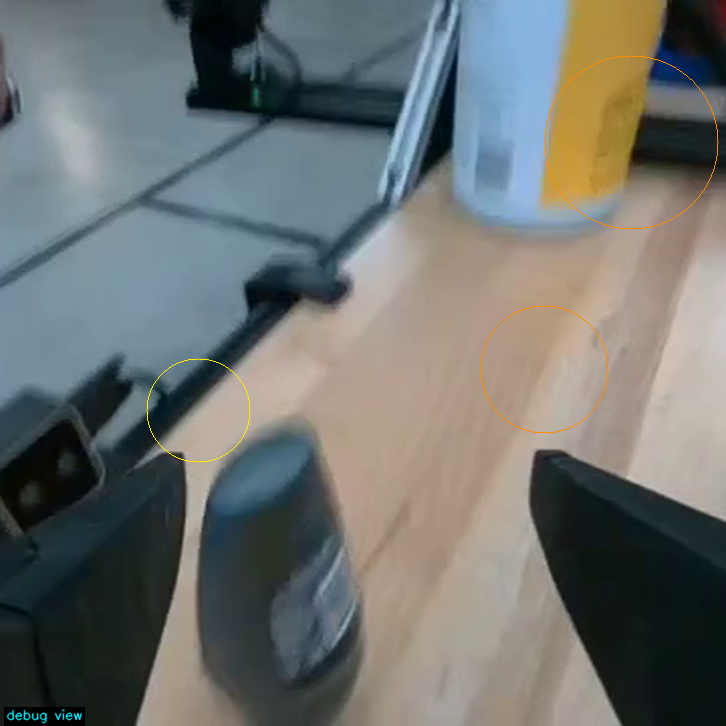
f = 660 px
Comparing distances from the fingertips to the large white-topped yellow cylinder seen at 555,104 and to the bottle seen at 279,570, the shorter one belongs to the bottle.
